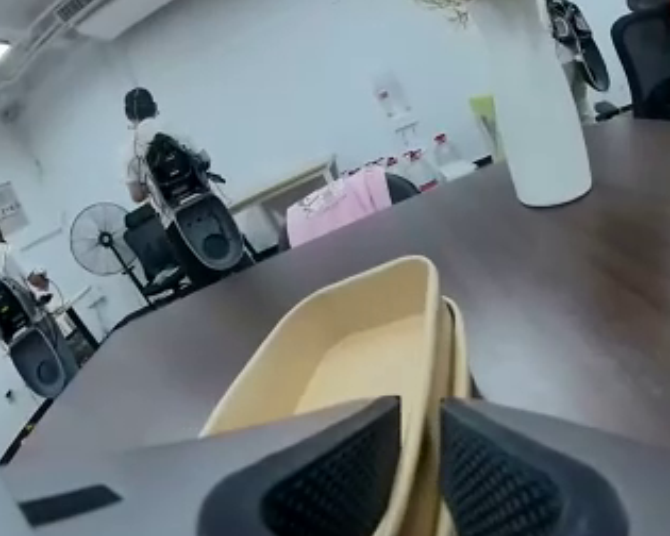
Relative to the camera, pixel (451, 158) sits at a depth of 2742 millimetres.
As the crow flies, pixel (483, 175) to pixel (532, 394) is 422 millimetres.
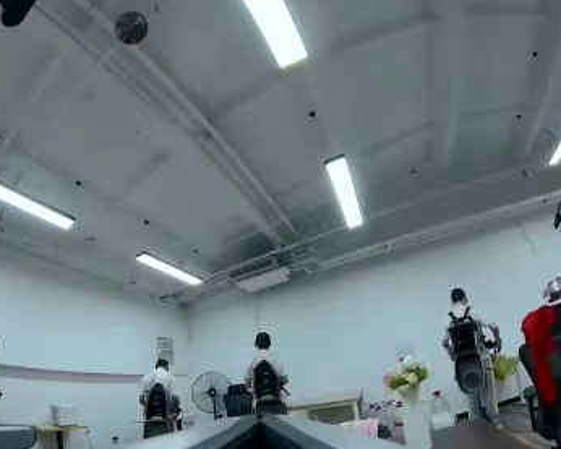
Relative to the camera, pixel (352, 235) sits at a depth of 4113 millimetres.
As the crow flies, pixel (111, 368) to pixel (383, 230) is 4872 millimetres.
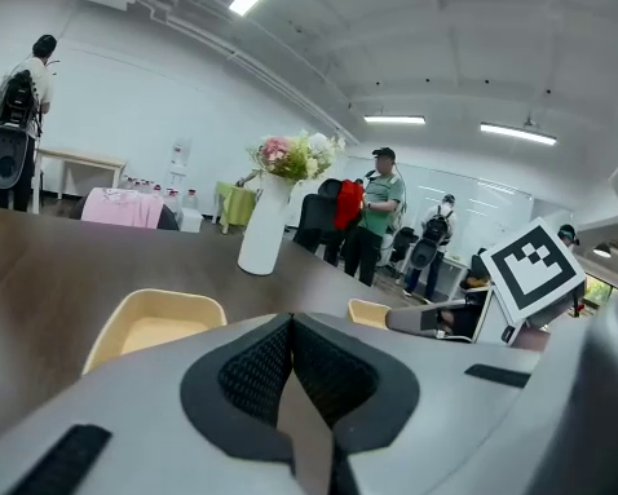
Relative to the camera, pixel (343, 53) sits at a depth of 2471 millimetres.
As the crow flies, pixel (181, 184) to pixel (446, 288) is 4888 millimetres.
